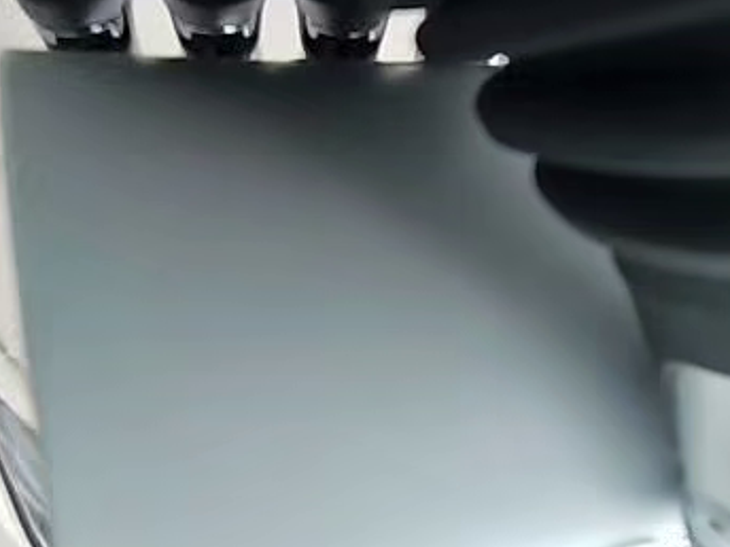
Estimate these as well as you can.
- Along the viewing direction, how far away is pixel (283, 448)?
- roughly 78 mm
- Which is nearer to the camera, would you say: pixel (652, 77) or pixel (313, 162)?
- pixel (652, 77)
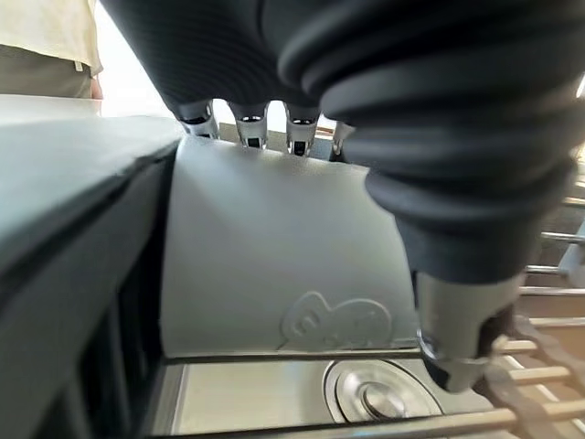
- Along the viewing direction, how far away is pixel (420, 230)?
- roughly 68 mm
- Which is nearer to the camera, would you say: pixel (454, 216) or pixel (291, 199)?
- pixel (454, 216)
